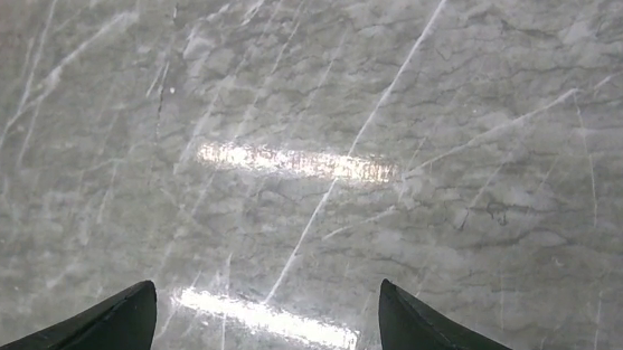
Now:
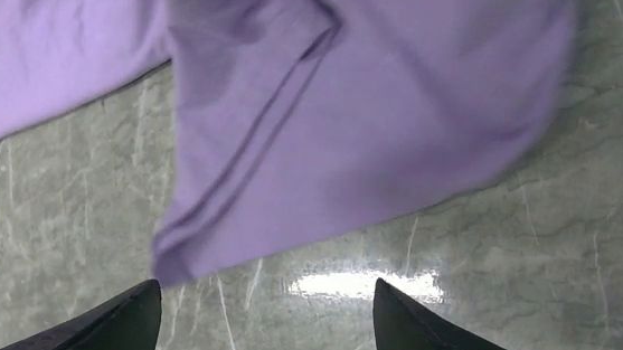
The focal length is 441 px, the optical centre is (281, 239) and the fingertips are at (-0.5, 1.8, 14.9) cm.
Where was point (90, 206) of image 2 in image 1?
[111, 193]
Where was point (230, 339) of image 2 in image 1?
[222, 349]
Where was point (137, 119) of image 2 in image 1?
[190, 135]
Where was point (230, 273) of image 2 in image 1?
[240, 292]
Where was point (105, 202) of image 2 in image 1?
[130, 196]
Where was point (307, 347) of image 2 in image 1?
out of view
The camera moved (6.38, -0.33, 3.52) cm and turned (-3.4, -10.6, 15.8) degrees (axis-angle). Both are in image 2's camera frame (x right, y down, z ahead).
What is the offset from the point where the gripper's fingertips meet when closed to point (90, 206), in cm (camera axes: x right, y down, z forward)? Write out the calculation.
Match in image 1: (111, 193)
Lens distortion: small
Corrected for the turn = (111, 193) rotated by (3.4, 10.6, -15.8) degrees = (189, 205)
Parallax in x = 189 - 90 = 99 px
Pixels from centre = 189 - 281 = -92 px
Depth = (focal length × move right - pixels from centre × move ahead) / parallax = (441 × 6.38 - (-92) × 3.52) / 99 = (2813.58 - (-323.84)) / 99 = 3137.42 / 99 = 31.7 cm
Right of the camera = (x - centre x) × depth / focal length = (90 - 281) × 31.7 / 441 = -13.7 cm
Down from the camera = (y - centre y) × depth / focal length = (206 - 239) × 31.7 / 441 = -2.4 cm
Offset = (right, down, depth) - fingertips = (-13.7, -2.4, 31.7) - (-0.5, 1.8, 14.9) = (-13.2, -4.2, 16.8) cm
Between the fingers? no
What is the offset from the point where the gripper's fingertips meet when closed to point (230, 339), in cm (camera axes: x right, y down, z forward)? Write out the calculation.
Match in image 1: (222, 349)
Lens distortion: small
Corrected for the turn = (222, 349) rotated by (3.4, 10.6, -15.8) degrees = (331, 322)
Parallax in x = 331 - 230 = 101 px
Pixels from centre = 331 - 281 = 50 px
Depth = (focal length × move right - pixels from centre × move ahead) / parallax = (441 × 6.38 - 50 × 3.52) / 101 = (2813.58 - 176) / 101 = 2637.58 / 101 = 26.1 cm
Right of the camera = (x - centre x) × depth / focal length = (230 - 281) × 26.1 / 441 = -3.0 cm
Down from the camera = (y - centre y) × depth / focal length = (339 - 239) × 26.1 / 441 = 5.9 cm
Offset = (right, down, depth) - fingertips = (-3.0, 5.9, 26.1) - (-0.5, 1.8, 14.9) = (-2.5, 4.1, 11.2) cm
Between the fingers? no
